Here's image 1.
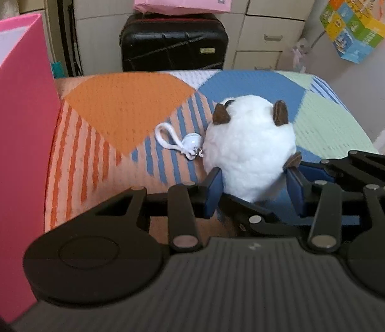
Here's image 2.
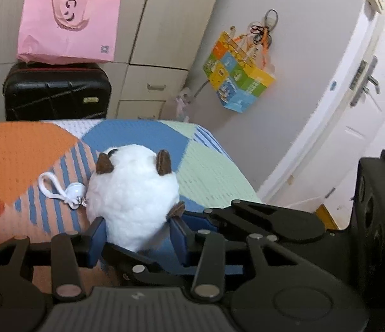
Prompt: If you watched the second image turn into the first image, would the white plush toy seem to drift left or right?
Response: Right

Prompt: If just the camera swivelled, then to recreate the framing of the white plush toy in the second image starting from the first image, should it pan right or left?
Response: Right

